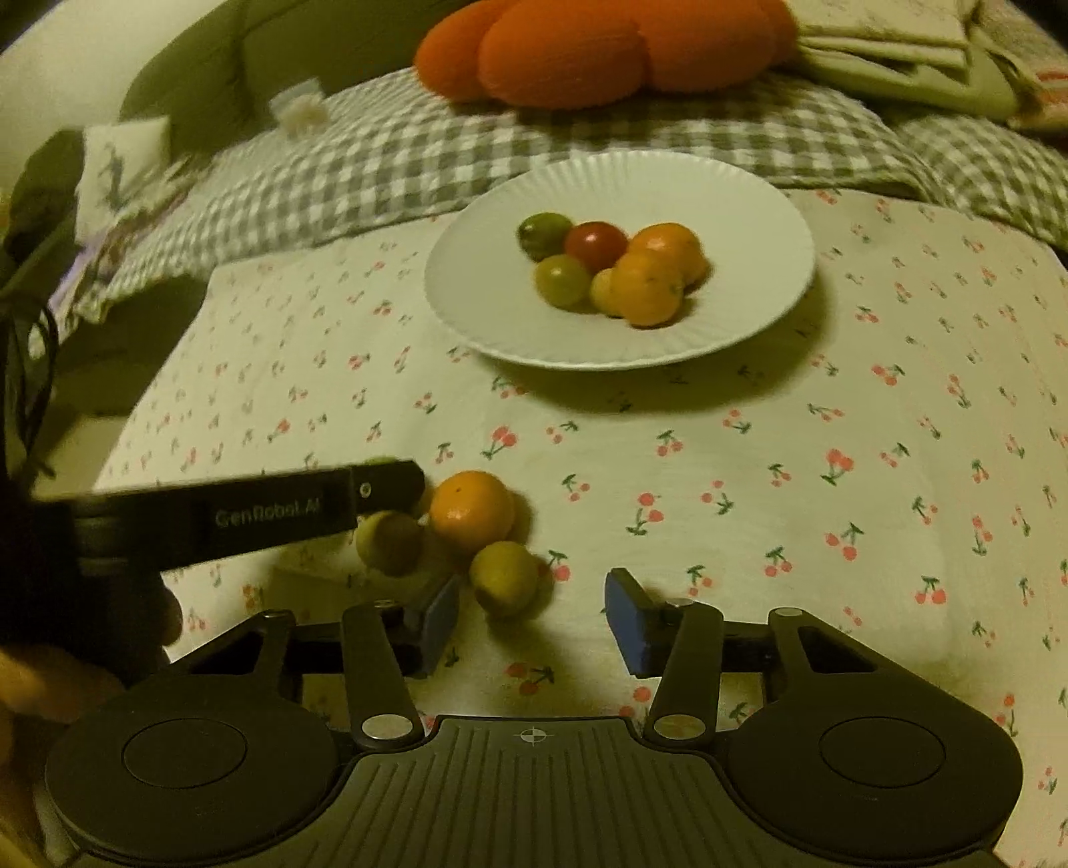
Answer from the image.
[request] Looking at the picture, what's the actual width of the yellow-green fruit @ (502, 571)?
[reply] roughly 2.4 centimeters
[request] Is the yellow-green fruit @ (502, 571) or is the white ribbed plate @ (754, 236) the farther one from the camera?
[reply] The white ribbed plate, I'd say.
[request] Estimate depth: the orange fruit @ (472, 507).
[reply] Approximately 18.8 centimeters.
